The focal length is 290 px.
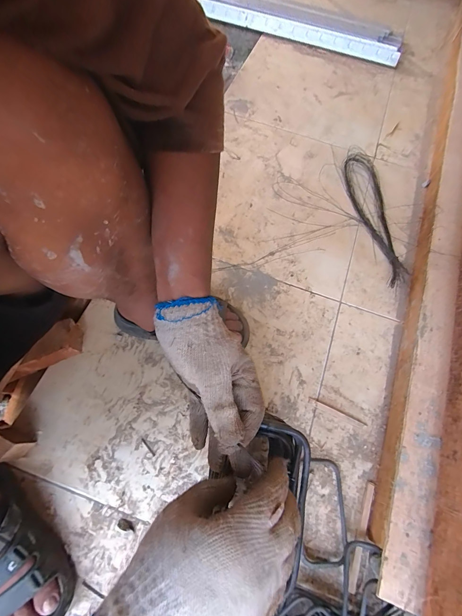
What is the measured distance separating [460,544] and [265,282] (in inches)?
20.22

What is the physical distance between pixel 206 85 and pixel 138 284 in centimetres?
21.8

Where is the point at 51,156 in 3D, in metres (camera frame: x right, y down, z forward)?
(-0.094, -0.079, 0.157)

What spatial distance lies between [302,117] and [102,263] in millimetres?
897

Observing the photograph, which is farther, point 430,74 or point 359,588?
point 430,74

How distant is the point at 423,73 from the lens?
96.2 cm

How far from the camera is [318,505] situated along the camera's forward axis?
466 mm

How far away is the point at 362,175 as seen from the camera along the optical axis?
76.9 centimetres

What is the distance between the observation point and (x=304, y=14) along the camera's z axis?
112.4 centimetres

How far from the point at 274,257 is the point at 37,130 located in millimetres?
551

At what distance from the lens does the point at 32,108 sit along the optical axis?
0.141 m

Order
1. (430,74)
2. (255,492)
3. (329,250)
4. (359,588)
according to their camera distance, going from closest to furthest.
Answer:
(255,492) → (359,588) → (329,250) → (430,74)

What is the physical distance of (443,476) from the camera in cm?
40.5

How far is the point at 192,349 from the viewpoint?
0.799 feet

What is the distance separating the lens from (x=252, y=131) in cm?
85.4

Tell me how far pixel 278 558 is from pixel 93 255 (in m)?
0.267

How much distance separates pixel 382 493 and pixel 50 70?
61.1cm

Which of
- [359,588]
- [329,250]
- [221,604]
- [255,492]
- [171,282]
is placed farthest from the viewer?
[329,250]

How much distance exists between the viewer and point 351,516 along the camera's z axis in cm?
45.5

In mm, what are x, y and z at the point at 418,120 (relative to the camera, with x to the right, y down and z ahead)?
(588, -583, 876)

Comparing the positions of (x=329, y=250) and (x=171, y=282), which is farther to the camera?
(x=329, y=250)

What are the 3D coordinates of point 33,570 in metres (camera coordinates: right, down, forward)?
(-0.266, 0.355, 0.391)

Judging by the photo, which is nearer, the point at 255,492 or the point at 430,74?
the point at 255,492
